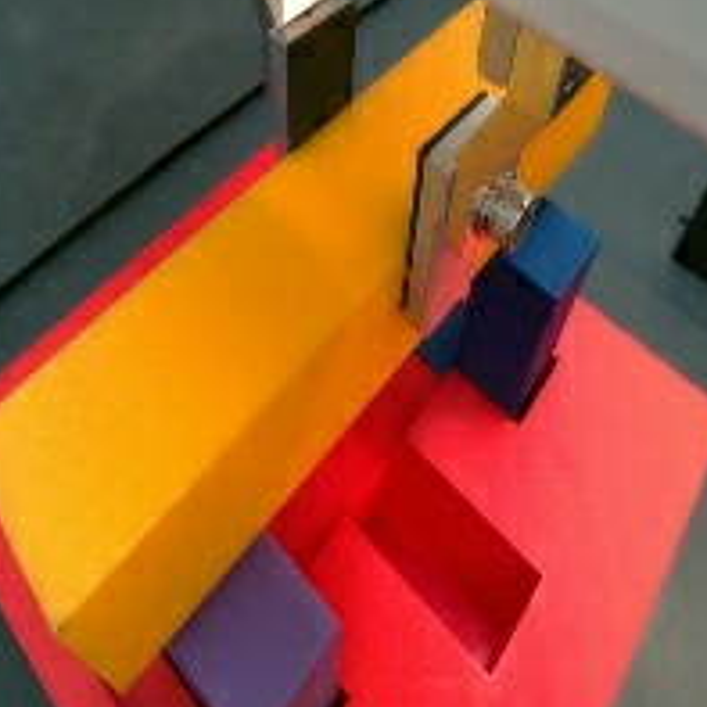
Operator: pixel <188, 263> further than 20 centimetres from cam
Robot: no
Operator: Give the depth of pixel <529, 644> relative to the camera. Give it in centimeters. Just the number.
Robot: 18.7
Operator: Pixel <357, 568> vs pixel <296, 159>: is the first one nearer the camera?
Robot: no
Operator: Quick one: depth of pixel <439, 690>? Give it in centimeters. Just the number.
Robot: 17.9
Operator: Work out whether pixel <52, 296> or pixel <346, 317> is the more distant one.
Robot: pixel <52, 296>
